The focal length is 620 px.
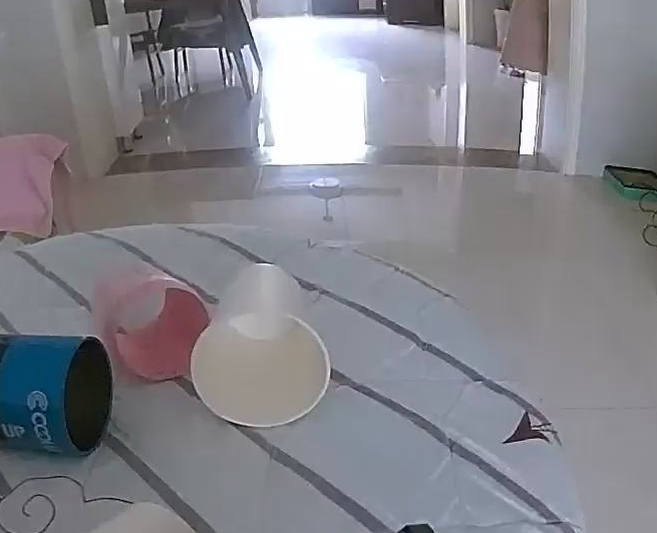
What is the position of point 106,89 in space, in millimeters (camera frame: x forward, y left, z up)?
(2794, 1025, 892)

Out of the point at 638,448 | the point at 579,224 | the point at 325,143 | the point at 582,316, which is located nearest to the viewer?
the point at 638,448

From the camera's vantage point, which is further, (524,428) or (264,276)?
(264,276)

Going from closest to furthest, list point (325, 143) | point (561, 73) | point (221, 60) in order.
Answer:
point (561, 73), point (325, 143), point (221, 60)

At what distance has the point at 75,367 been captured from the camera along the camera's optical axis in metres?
0.291

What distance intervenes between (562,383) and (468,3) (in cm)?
434.8

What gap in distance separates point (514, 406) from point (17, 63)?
2614 millimetres

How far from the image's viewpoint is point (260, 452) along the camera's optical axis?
12.05 inches

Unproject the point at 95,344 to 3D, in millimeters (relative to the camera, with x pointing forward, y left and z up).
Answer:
(315, 125, -41)

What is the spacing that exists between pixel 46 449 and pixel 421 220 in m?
2.052

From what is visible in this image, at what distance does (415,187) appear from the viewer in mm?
2531

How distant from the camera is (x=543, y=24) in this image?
2743mm

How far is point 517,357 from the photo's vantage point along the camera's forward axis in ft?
5.016

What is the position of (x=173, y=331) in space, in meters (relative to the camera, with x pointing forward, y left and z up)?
(0.353, 0.091, -0.038)

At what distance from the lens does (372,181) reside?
2593mm

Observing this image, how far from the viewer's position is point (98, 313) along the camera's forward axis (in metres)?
0.351

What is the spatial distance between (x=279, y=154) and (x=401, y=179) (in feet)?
2.153

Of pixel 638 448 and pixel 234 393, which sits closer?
pixel 234 393

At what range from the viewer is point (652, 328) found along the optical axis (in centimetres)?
164.8

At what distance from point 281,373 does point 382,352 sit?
88 millimetres

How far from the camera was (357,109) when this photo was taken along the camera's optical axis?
3.554 meters

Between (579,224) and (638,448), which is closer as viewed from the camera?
(638,448)

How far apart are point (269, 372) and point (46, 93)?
2.523m
